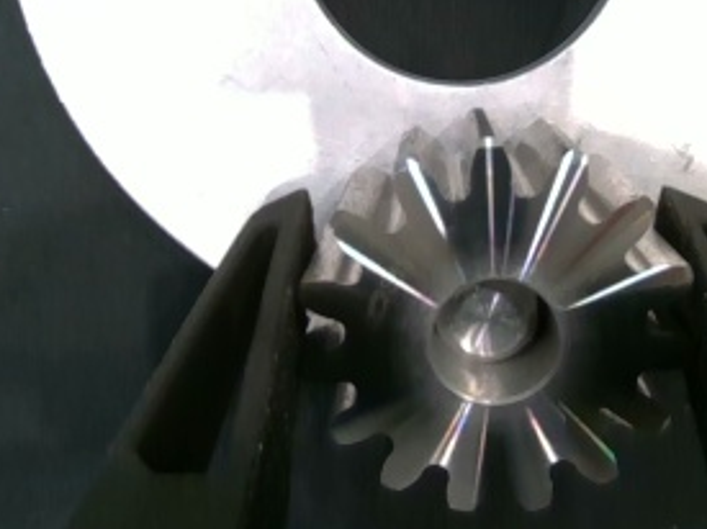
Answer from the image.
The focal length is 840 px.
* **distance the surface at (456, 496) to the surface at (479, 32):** 70 mm
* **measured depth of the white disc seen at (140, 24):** 127 mm
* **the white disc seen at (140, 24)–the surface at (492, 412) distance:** 77 mm
